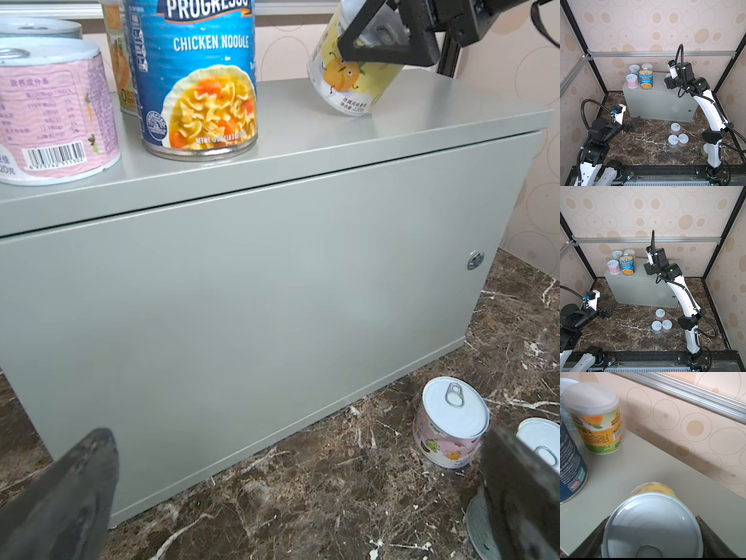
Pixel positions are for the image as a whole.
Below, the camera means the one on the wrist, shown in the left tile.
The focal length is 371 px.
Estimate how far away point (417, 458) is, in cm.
45.0
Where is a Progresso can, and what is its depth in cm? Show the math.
Pixel: (202, 49)
Endpoints: (128, 49), (254, 46)
Size in pixels = sqrt((254 - 128)^2 + (49 - 46)^2) = 126 px
Real size ≈ 7.5 cm
Distance = focal length * real size / size in pixels = 371 * 7.5 / 126 = 22.1 cm
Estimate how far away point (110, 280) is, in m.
0.250
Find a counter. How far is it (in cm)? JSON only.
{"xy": [284, 503], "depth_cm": 40.4}
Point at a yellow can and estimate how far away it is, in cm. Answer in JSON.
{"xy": [351, 83], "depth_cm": 31.6}
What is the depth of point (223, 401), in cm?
37.0
